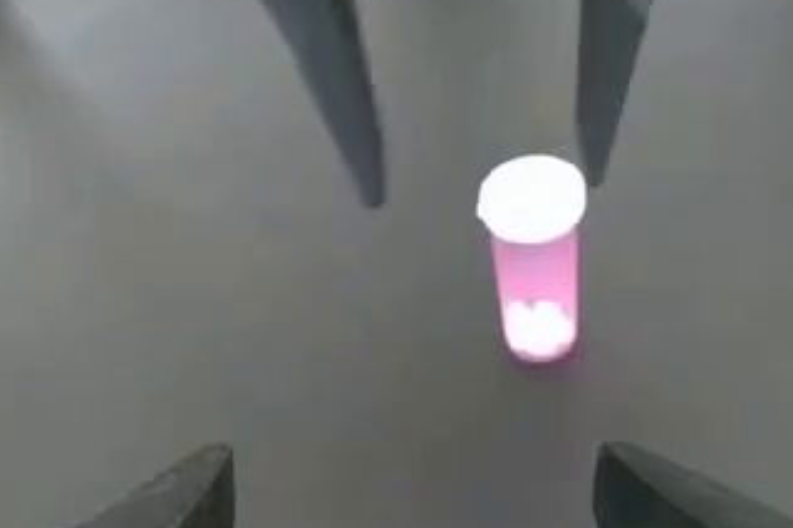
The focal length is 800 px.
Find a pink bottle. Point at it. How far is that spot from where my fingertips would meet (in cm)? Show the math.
Where the fingertips would meet: pixel (413, 471), depth ≈ 10.9 cm
Pink bottle: pixel (534, 192), depth ≈ 20.8 cm
Ahead = object depth − fingertip depth = 20.8 − 10.9 = 9.9 cm
Right of the fingertips ≈ 4.1 cm
Down from the fingertips ≈ -5.6 cm
Distance = √(ahead² + right² + down²) = √(9.9² + 4.1² + (-5.6)²) = 12.1 cm
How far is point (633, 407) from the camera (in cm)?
22.9
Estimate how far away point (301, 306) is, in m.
0.285
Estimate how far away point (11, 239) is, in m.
0.351
